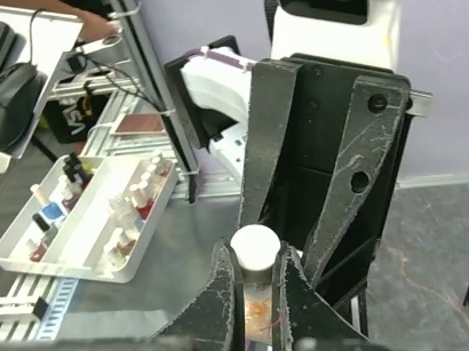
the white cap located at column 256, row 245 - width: 1.4 centimetres
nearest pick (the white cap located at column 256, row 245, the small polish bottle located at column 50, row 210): The white cap
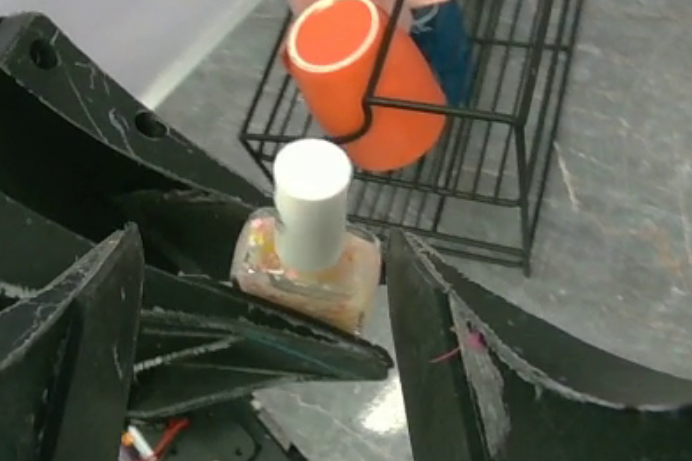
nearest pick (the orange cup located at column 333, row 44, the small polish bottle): The small polish bottle
